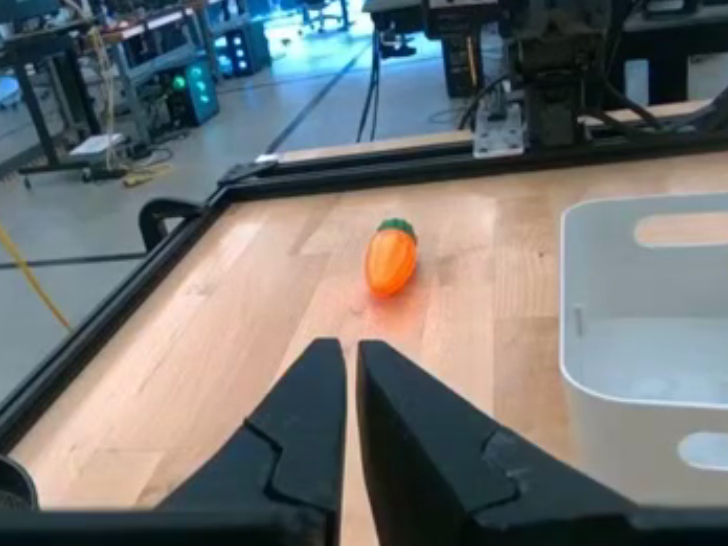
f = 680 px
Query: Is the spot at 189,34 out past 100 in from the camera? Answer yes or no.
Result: Yes
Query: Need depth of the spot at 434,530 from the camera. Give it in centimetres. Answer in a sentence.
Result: Measured from the camera, the spot at 434,530 is 7.1 cm away.
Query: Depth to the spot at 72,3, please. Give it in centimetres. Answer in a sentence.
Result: From the viewpoint of this photo, the spot at 72,3 is 385.5 cm away.
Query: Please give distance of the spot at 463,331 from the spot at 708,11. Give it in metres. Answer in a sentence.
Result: As the crow flies, the spot at 463,331 to the spot at 708,11 is 0.701 m.
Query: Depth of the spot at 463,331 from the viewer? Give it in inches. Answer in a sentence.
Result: The z-distance from the camera to the spot at 463,331 is 18.0 in.
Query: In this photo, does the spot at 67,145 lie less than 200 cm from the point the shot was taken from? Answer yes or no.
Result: No
